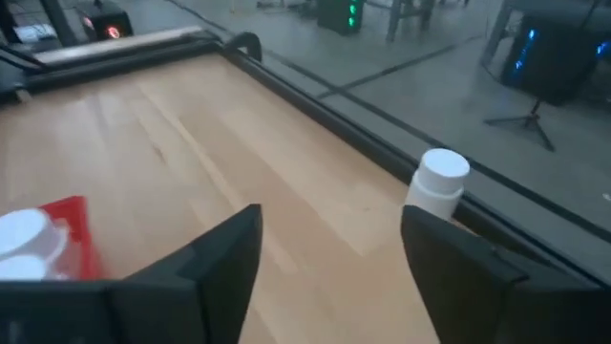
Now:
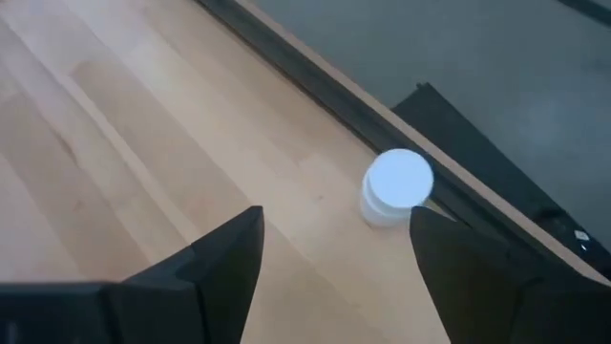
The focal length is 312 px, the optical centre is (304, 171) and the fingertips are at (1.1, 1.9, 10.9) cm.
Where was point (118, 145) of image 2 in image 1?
[203, 159]
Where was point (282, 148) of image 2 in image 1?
[336, 177]
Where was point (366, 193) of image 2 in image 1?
[417, 182]
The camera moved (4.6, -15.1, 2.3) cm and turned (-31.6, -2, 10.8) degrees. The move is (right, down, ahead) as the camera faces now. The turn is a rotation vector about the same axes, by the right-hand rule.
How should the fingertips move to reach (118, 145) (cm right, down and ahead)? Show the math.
In image 1: (203, 159)
Lens distortion: small
Corrected for the turn = (203, 159) rotated by (31.6, 2, -10.8) degrees = (179, -11)
Shift in y = -11 − 145 = -156 px
Pixels from centre = -11 − 171 = -182 px
Depth = (focal length × move down − pixels from centre × move ahead) ÷ shift = (312 × (-15.1) − (-182) × 2.3) ÷ (-156) = (-4711.2 − (-418.6)) ÷ (-156) = -4292.6 ÷ (-156) = 27.5 cm
Right of the camera ≈ -16.6 cm
Down from the camera ≈ -2.3 cm
Offset = (right, down, depth) − fingertips = (-16.6, -2.3, 27.5) − (1.1, 1.9, 10.9) = (-17.7, -4.2, 16.6) cm
Between the fingers? no
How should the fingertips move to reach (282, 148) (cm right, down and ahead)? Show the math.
In image 1: (336, 177)
Lens distortion: small
Corrected for the turn = (336, 177) rotated by (31.6, 2, -10.8) degrees = (336, -21)
Shift in y = -21 − 148 = -169 px
Pixels from centre = -21 − 171 = -192 px
Depth = (focal length × move down − pixels from centre × move ahead) ÷ shift = (312 × (-15.1) − (-192) × 2.3) ÷ (-169) = (-4711.2 − (-441.6)) ÷ (-169) = -4269.6 ÷ (-169) = 25.3 cm
Right of the camera = (x − centre x) × depth ÷ focal length = (282 − 304) × 25.3 ÷ 312 = -1.8 cm
Down from the camera = (y − centre y) × depth ÷ focal length = (148 − 171) × 25.3 ÷ 312 = -1.9 cm
Offset = (right, down, depth) − fingertips = (-1.8, -1.9, 25.3) − (1.1, 1.9, 10.9) = (-2.9, -3.8, 14.4) cm
Between the fingers? no
